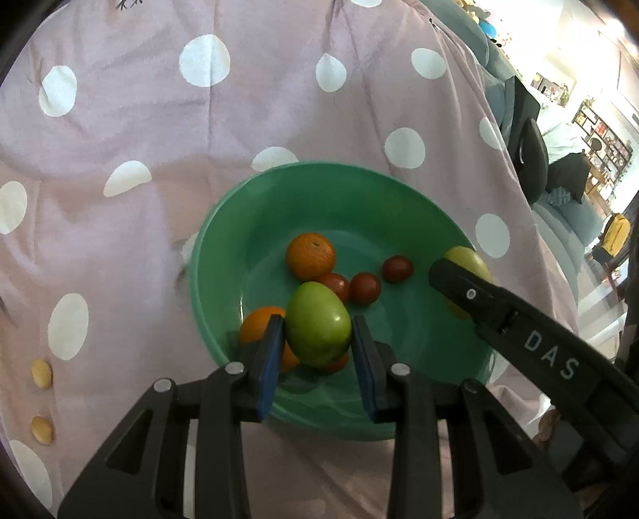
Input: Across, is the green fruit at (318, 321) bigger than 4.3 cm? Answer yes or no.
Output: no
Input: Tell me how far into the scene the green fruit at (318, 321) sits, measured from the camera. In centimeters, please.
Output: 10.6 cm
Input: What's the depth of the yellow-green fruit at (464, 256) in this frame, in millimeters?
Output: 127 mm
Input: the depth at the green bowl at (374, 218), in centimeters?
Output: 23.2 cm
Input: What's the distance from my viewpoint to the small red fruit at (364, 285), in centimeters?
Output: 20.0 cm
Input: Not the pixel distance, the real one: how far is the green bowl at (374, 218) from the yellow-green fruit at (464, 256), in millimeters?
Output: 117 mm
